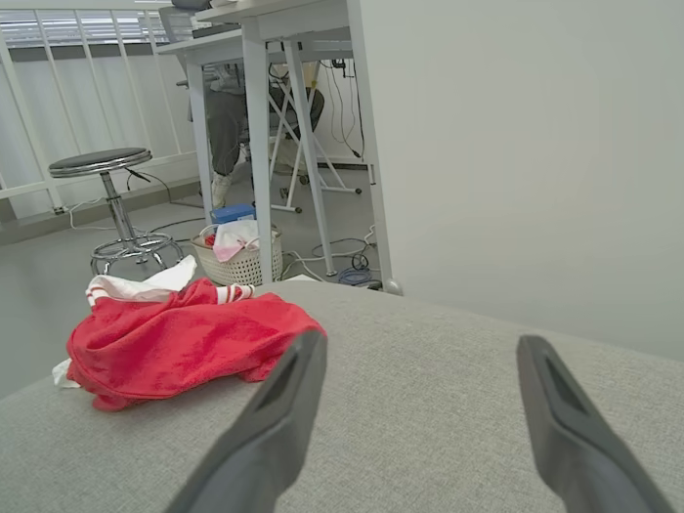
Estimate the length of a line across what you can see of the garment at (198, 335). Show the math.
Actual span ≈ 19.0 cm
Endpoints: (71, 362), (307, 313)
Span in pixels = √((307 - 71)² + (362 - 313)²) = 241 px
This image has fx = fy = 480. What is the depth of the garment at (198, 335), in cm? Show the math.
Depth = focal length × actual span / span in pixels = 480 × 19.0 / 241 = 37.8 cm
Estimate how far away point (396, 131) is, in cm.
75.6
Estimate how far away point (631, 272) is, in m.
0.612
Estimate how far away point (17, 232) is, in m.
2.521
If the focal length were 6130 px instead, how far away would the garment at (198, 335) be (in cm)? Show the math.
Depth = focal length × actual span / span in pixels = 6130 × 19.0 / 241 = 483.3 cm
